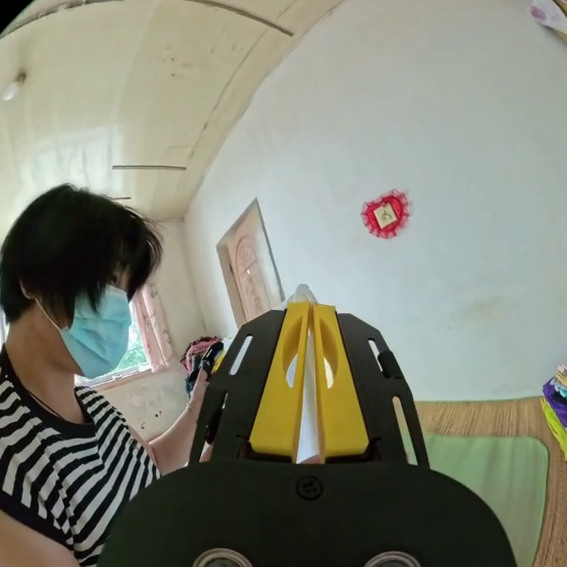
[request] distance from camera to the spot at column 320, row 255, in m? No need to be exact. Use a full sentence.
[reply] The estimated depth of the spot at column 320, row 255 from the camera is 1.40 m.
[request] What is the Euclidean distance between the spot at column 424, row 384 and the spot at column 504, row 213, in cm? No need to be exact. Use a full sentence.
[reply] From the spot at column 424, row 384 to the spot at column 504, row 213 it is 89 cm.
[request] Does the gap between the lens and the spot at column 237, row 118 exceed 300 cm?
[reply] No
